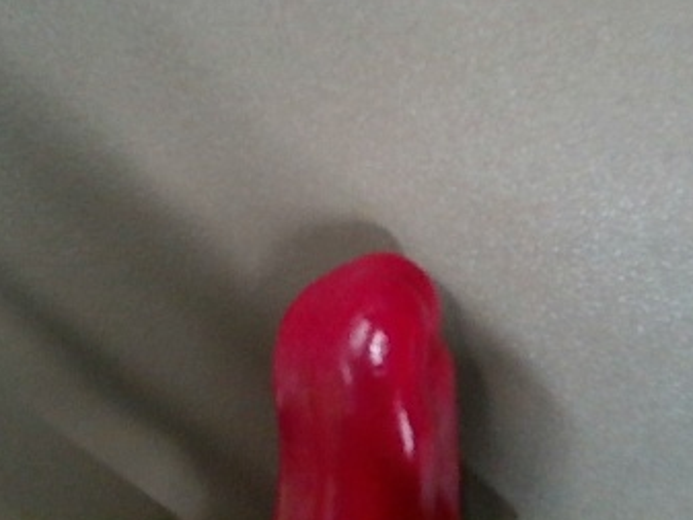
[request] Tell me the distance from the viewpoint to pixel column 83, row 249.
[reply] 138mm
[request] Which is the more faraway one, pixel column 342, row 457 or pixel column 91, row 323?
[reply] pixel column 91, row 323
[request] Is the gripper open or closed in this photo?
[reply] Can't tell from this view
[request] Give me the range from the camera to the spot at column 352, row 412.
[reply] 118mm
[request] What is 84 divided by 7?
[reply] 84 divided by 7 is 12.
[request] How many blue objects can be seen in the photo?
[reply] There are no blue objects in view.
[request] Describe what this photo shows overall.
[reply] A shiny red object with a rounded, uneven tip comes up from the bottom edge of the photo. Behind it is a plain greyish surface with soft dark shadows, mostly toward the lower left. The picture is a bit blurry, and it isn't clear exactly what the red object is.
[request] Looking at this photo, what's the depth of pixel column 568, row 54?
[reply] 128mm
